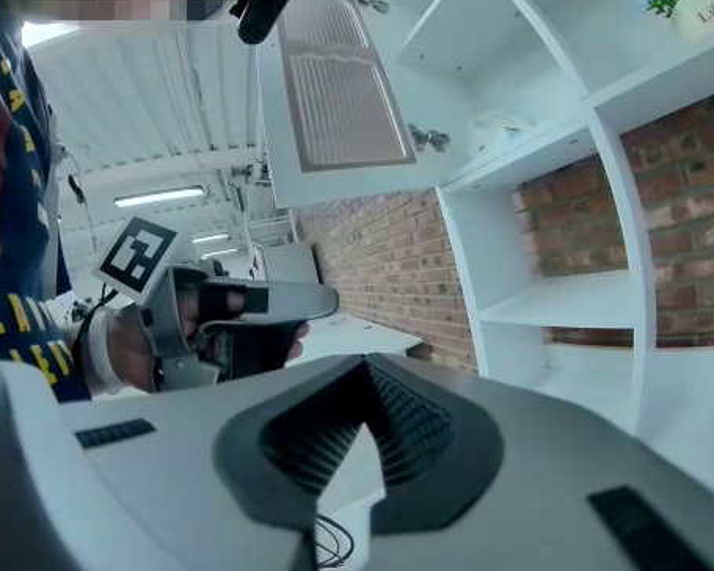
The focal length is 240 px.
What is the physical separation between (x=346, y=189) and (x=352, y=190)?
0.40 inches

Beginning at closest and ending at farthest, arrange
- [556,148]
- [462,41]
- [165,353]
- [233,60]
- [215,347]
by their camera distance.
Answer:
1. [165,353]
2. [215,347]
3. [556,148]
4. [462,41]
5. [233,60]

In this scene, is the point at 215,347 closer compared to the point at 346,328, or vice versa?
the point at 215,347

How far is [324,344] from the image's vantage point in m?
1.419

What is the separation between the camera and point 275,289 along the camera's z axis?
0.176 meters

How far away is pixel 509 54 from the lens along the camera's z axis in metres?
0.328

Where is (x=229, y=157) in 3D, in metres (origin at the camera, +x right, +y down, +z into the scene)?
(-1.678, -1.591, 2.574)

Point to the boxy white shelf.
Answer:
(620, 220)

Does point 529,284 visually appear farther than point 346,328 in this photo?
No

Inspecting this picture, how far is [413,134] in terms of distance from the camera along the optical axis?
1.248ft

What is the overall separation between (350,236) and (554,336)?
131.4cm

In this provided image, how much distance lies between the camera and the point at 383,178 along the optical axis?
36.1 cm

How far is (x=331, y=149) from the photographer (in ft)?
1.094

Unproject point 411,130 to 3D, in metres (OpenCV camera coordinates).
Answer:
(0.105, -0.289, 0.379)

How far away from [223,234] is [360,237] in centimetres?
365.6

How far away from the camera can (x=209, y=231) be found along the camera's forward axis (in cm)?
398.5

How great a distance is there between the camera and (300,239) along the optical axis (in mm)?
3046

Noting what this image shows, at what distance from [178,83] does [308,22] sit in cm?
205.7
